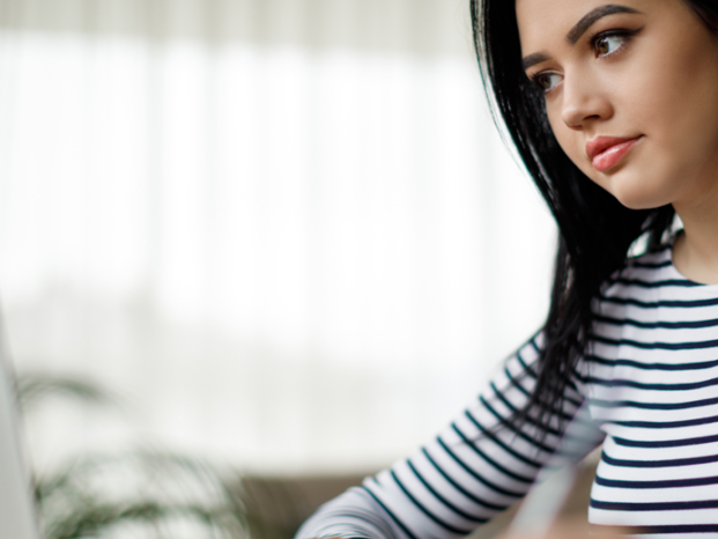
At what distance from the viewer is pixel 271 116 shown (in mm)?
2899

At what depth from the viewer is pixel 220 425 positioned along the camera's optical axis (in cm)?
276

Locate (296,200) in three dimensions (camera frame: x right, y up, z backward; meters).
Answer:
(-0.19, 0.21, -2.89)

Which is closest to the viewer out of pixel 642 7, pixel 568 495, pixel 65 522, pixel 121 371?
pixel 568 495

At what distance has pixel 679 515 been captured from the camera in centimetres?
88

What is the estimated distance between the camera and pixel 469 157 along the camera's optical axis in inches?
120

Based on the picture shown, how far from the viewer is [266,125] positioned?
9.49ft

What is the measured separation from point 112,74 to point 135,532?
130 centimetres

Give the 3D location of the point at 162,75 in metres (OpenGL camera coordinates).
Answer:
(-0.57, 0.56, -2.83)

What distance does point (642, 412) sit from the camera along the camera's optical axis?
3.22 ft

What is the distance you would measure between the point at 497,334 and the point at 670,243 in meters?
1.93

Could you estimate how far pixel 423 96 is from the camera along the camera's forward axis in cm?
305

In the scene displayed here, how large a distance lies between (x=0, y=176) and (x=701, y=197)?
7.08 feet

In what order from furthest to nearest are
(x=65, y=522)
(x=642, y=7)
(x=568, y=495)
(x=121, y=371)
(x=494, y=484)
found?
(x=121, y=371), (x=65, y=522), (x=494, y=484), (x=642, y=7), (x=568, y=495)

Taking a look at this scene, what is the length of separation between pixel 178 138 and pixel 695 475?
7.20 feet

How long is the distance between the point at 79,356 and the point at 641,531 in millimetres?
2055

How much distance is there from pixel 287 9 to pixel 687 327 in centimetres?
222

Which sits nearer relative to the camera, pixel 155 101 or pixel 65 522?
pixel 65 522

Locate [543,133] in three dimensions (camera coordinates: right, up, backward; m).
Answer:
(0.23, 0.17, -1.19)

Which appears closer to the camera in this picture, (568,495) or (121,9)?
(568,495)

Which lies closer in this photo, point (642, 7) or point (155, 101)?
point (642, 7)

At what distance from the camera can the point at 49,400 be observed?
2640 mm

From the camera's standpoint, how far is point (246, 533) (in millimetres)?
2339
